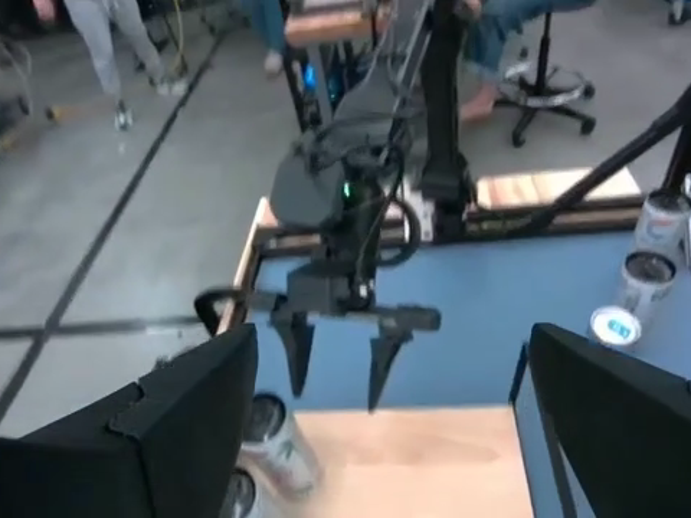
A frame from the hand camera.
Prompt: Does the surface at (277,266) or the surface at (573,295) sit farther from the camera?
Response: That would be the surface at (277,266).

Prompt: What distance separates the surface at (143,137) from the camera? Measure in feet.
Response: Close to 9.9 feet.

Prompt: Tell me the distance from the viewpoint to the surface at (544,111). Measure in feet.
Response: Its depth is about 8.2 feet.

